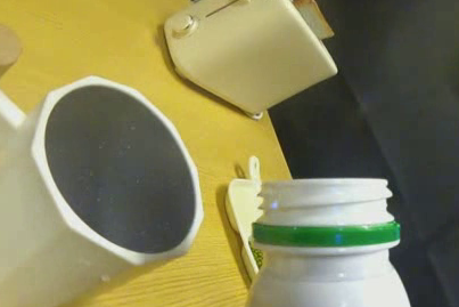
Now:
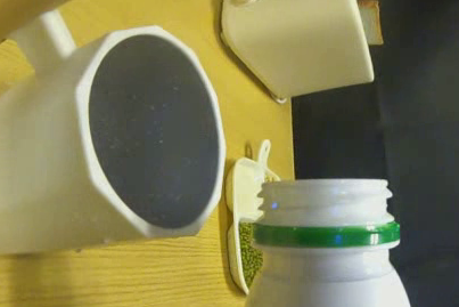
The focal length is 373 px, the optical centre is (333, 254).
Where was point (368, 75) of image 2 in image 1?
[331, 69]
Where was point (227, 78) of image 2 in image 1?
[195, 108]
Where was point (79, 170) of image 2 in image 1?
[57, 221]
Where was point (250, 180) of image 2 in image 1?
[247, 198]
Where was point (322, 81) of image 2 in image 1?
[290, 86]
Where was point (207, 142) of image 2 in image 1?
[178, 168]
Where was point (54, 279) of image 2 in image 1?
out of view
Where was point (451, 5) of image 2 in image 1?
out of view
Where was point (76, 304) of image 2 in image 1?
out of view
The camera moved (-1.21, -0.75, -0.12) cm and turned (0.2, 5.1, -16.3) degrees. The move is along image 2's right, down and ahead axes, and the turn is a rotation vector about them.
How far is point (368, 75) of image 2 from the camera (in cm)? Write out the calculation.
Same point in image 1: (331, 69)
Lens distortion: too large to triangulate
Depth by eye ≈ 43.8 cm
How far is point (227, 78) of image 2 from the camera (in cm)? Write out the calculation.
Same point in image 1: (195, 108)
Lens distortion: too large to triangulate
Depth by eye ≈ 37.0 cm
